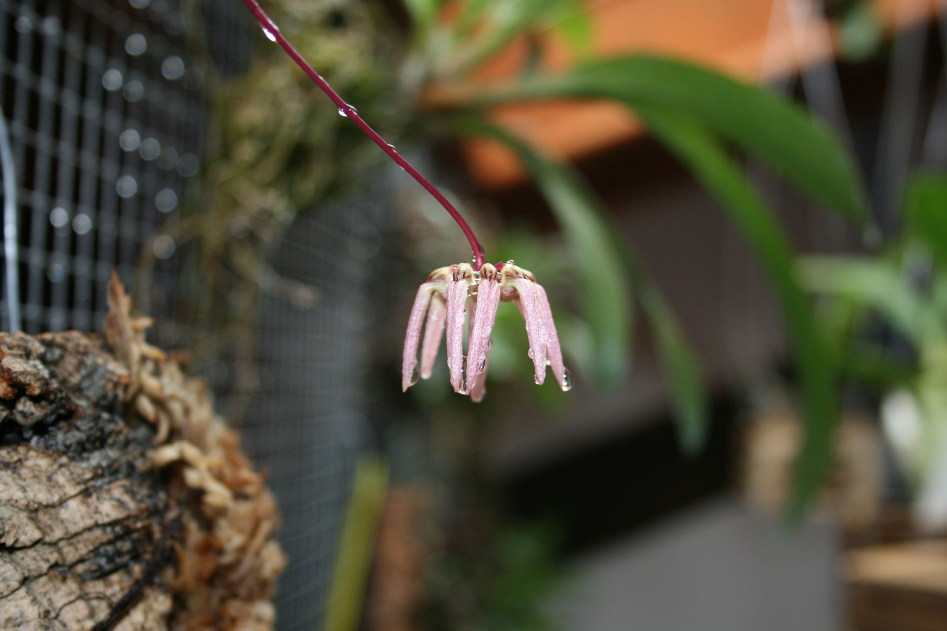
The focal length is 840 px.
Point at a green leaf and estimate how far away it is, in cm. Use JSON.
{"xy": [780, 278], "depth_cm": 25.4}
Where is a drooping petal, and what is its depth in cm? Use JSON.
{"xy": [482, 323], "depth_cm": 11.9}
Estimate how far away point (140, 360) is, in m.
0.142
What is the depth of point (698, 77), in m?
0.228
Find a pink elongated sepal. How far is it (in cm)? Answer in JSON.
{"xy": [456, 324], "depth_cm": 11.8}
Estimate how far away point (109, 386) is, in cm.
13.8
